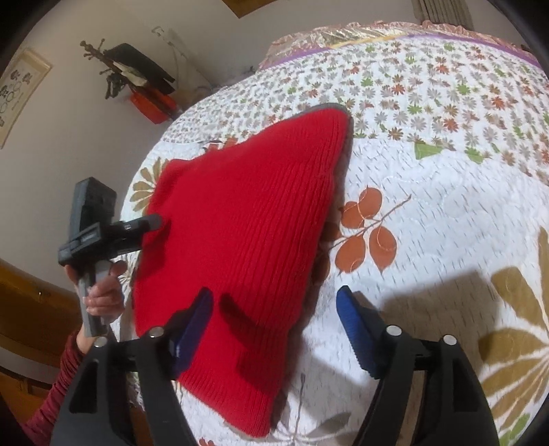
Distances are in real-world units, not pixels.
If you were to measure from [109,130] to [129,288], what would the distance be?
1.929 m

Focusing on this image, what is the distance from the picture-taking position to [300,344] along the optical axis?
0.143 m

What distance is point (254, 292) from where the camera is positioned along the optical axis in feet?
0.437

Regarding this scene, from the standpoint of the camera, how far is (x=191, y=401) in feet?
0.592

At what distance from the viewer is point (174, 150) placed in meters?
0.402

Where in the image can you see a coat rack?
(133, 72)

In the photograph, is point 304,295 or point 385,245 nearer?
point 385,245

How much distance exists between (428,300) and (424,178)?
0.268 ft

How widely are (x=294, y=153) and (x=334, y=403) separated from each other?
190 millimetres

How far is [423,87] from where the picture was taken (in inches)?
4.62

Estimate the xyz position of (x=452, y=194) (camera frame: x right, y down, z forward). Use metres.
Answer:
(0.117, -0.026, 0.101)

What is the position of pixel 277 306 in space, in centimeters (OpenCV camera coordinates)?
(0.2, 4.8, 13.2)

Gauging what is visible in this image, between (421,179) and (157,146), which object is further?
(157,146)

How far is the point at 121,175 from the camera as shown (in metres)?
1.535

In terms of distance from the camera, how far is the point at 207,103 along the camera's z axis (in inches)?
16.53

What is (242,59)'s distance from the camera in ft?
5.290

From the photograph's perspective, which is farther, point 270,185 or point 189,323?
point 270,185
